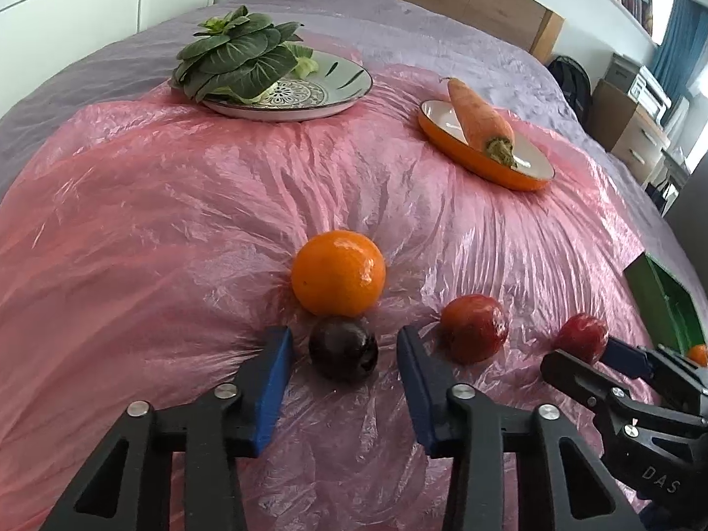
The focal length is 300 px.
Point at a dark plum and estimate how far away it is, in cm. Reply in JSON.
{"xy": [343, 350], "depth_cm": 10.3}
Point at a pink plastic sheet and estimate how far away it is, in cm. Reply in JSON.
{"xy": [144, 219], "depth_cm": 11.8}
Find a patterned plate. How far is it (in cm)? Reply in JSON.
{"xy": [341, 86], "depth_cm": 29.6}
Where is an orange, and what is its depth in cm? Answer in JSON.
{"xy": [338, 273], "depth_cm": 11.6}
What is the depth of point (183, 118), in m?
0.187
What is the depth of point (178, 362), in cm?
9.1
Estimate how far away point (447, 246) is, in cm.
16.6
